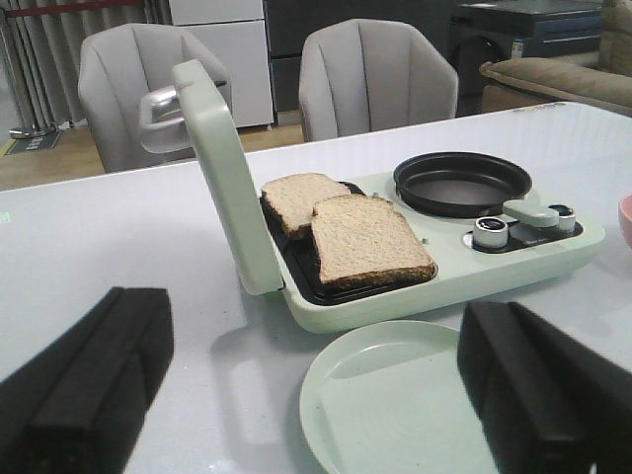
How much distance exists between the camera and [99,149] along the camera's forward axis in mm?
1535

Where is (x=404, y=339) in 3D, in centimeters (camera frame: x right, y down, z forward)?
(8.1, 11.5, 45.0)

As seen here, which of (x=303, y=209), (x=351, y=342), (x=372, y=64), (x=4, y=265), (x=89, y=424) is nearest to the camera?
(x=89, y=424)

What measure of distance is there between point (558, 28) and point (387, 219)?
6.346 ft

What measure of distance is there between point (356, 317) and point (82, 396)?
1.238 ft

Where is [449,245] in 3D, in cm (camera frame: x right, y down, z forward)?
(13.8, 3.1, 50.2)

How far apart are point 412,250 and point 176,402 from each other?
25.2 cm

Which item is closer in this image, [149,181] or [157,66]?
[149,181]

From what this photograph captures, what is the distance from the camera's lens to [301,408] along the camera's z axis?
1.237 feet

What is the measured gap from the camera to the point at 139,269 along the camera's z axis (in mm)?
602

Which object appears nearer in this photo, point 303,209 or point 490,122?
point 303,209

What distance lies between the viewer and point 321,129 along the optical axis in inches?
54.04

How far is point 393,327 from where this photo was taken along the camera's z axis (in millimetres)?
450

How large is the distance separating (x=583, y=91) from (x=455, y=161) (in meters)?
1.139

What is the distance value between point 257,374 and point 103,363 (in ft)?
1.228

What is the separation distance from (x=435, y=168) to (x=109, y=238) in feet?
1.519

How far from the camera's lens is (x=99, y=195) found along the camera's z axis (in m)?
0.802

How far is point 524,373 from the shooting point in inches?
3.25

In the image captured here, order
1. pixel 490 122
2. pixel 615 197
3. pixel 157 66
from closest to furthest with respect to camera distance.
pixel 615 197
pixel 490 122
pixel 157 66

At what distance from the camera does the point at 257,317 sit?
50.3cm

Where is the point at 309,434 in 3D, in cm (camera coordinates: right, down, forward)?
(-0.5, 16.2, 36.1)

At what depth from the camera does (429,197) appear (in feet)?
2.005

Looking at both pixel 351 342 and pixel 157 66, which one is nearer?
pixel 351 342
